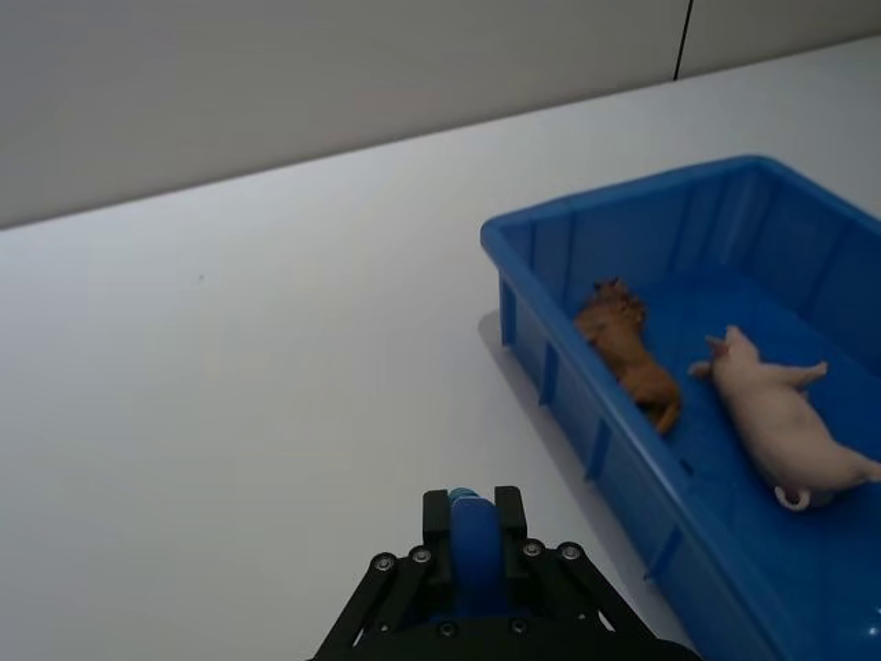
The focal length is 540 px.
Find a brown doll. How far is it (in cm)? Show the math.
Position in the image: (627, 355)
Opposite edges: (593, 295), (681, 410)
Apparent size = √((681 - 593)² + (410 - 295)²) = 145 px
Real size ≈ 7.3 cm
Distance = focal length · real size / apparent size = 540 · 7.3 / 145 = 27.2 cm
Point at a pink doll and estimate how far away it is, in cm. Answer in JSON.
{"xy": [778, 420], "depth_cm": 22.5}
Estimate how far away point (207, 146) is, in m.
0.449
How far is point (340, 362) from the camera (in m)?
0.301
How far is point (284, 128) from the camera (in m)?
0.464
